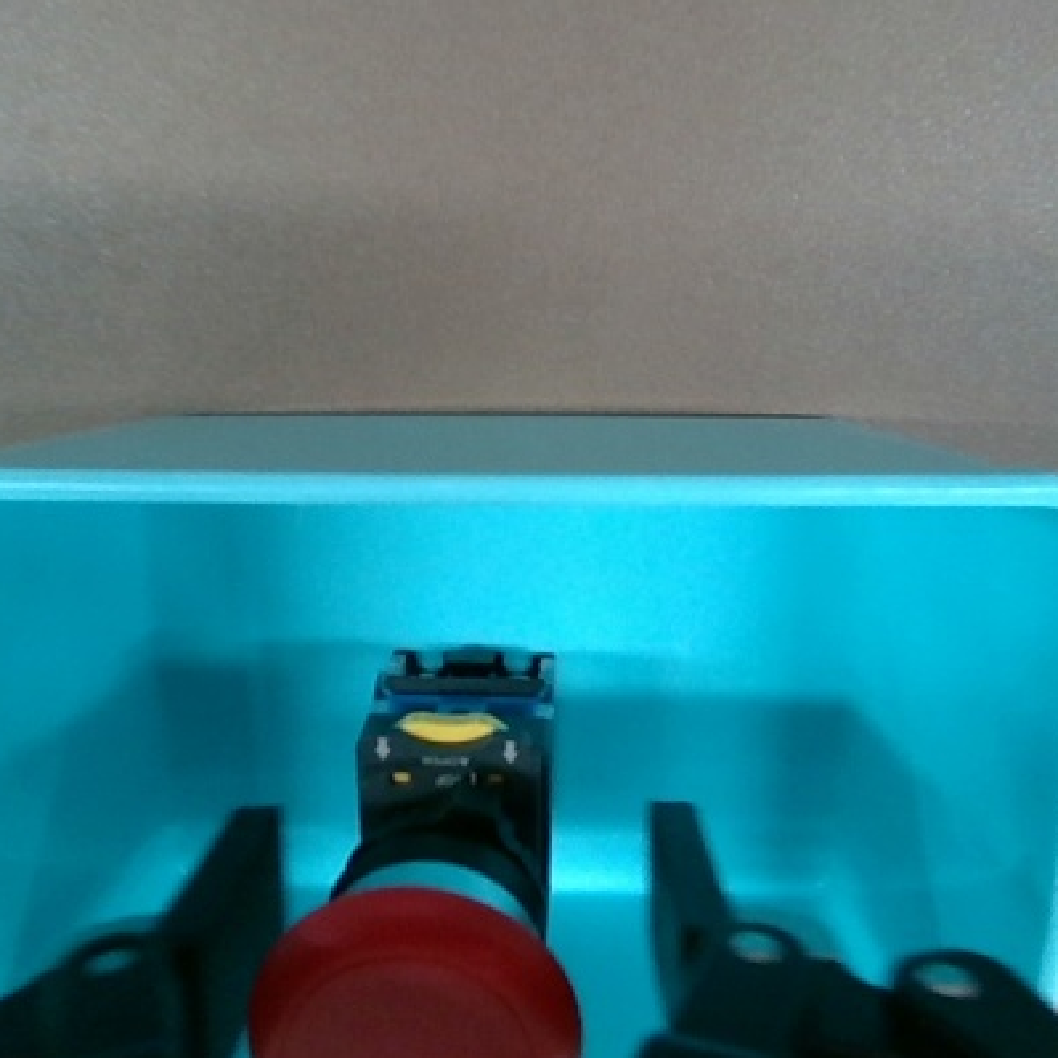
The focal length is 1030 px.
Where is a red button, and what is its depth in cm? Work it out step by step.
Position in the image: (401, 987)
Opposite edges: (255, 990), (571, 990)
Size in pixels = 571 − 255 = 316 px
Real size ≈ 3.5 cm
Distance = focal length × real size / size in pixels = 1030 × 3.5 / 316 = 11.4 cm
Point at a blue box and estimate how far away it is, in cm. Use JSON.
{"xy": [825, 629], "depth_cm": 18.2}
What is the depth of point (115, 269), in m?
0.174
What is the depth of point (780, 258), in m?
0.170
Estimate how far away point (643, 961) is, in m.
0.184
